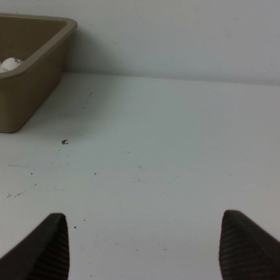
**Question:** Camera distance of the spot at (194, 55) in cm? No need to be exact.
**Answer:** 57 cm

**Question:** What depth does the camera see the spot at (236, 145) at in cm? No need to be exact.
**Answer:** 43 cm

**Question:** The spot at (60, 111) — depth in cm? No need to be exact.
**Answer:** 49 cm

